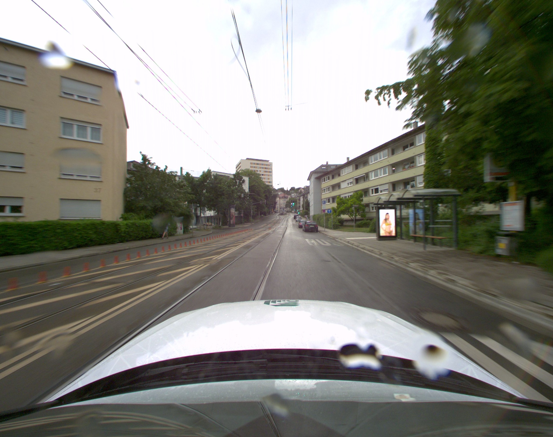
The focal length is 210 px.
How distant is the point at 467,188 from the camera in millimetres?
14095

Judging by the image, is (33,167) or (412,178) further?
(412,178)

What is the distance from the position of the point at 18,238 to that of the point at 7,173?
6661 mm

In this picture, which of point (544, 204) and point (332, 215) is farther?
point (332, 215)

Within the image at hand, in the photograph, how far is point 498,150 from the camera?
6368mm

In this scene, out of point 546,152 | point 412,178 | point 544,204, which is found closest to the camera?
point 546,152

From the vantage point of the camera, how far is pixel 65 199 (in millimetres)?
14765

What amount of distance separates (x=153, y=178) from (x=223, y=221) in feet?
112

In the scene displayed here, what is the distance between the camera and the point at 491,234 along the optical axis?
25.2ft

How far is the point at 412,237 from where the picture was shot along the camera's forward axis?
12.9 meters

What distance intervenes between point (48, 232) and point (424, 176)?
23.1m

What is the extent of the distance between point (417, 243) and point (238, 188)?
52964 mm

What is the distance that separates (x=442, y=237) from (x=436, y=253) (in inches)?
86.7

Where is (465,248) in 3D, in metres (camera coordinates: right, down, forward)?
(7.85, 1.24, 8.80)

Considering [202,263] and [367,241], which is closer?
[202,263]

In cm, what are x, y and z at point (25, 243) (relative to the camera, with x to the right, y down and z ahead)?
(-1196, 118, 1034)

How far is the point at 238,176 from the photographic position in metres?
58.2

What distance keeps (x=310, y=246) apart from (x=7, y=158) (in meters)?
19.4

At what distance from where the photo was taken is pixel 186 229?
91.1ft

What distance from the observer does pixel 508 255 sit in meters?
6.77

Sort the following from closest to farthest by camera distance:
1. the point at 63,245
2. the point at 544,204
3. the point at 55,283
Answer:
the point at 55,283
the point at 544,204
the point at 63,245

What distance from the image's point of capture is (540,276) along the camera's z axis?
481 centimetres

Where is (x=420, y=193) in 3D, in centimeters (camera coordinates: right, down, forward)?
(629, -105, 925)
